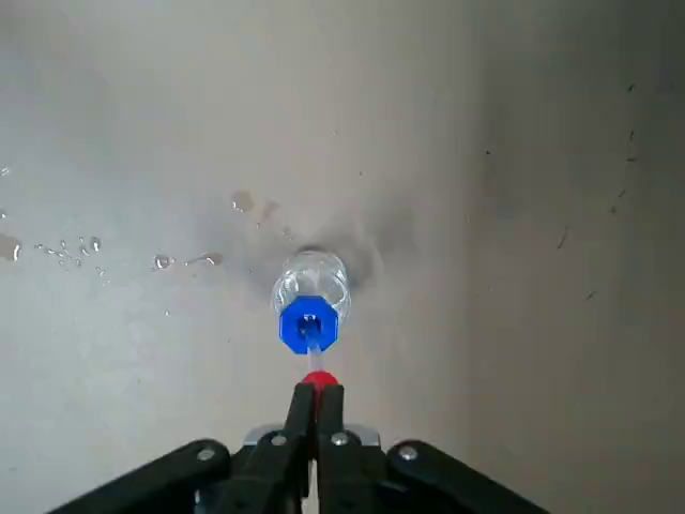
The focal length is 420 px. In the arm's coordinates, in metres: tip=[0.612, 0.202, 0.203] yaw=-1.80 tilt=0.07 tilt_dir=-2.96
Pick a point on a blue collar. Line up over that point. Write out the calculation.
Blue collar: at (310, 323)
Going straight down, the gripper lands at: (325, 324)
Gap right in the picture ≈ -0.009 m
Gap up in the picture ≈ -0.001 m
Picture right, in the arm's axes = (cos(yaw), sin(yaw)) = (cos(-1.80), sin(-1.80)) = (-0.227, -0.974)
Picture up, in the arm's axes = (-sin(yaw), cos(yaw)) = (0.974, -0.227)
Move = gap right · picture right + gap up · picture up = -0.009 · (-0.227, -0.974) + (-0.001) · (0.974, -0.227) = (0.001, 0.009) m
New position = tip + move = (0.612, 0.202) + (0.001, 0.009) = (0.613, 0.211) m
Distance to move = √(0.001² + 0.009²) = 0.009 m
Lined up before the move (within 0.02 m)? 0.009 < 0.02, so yes
